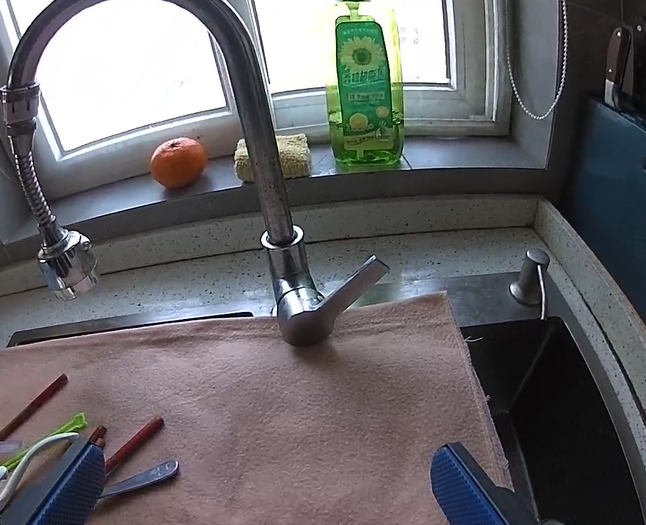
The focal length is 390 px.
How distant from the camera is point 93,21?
1.381 ft

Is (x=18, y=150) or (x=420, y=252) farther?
(x=420, y=252)

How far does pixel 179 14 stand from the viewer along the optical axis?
1.460 ft

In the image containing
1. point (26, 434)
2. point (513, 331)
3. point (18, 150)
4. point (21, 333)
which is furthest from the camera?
point (21, 333)

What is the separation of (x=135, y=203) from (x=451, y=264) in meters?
0.400

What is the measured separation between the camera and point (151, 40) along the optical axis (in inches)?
18.17

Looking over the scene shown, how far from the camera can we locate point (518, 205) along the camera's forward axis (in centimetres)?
48.8

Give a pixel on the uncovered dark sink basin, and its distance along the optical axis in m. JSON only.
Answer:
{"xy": [563, 430], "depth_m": 0.304}

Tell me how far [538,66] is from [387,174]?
0.902 feet

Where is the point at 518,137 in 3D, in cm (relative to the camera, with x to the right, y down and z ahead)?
(29.9, -19.9, 52.5)

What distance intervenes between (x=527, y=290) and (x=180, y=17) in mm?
555

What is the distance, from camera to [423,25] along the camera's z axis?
1.717 ft

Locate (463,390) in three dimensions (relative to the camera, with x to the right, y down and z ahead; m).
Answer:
(0.107, 0.090, 0.267)

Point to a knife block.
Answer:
(645, 157)

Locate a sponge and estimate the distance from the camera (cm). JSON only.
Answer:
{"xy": [297, 154], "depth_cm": 45.7}

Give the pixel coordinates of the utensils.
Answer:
(9, 479)

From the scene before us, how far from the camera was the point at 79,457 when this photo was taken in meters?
0.083

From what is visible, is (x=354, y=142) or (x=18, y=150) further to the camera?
(x=354, y=142)

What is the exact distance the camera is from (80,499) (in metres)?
0.076

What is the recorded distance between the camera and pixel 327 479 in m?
0.224

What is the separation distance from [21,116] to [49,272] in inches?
5.41

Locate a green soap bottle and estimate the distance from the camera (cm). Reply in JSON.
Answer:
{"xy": [364, 81], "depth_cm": 40.7}
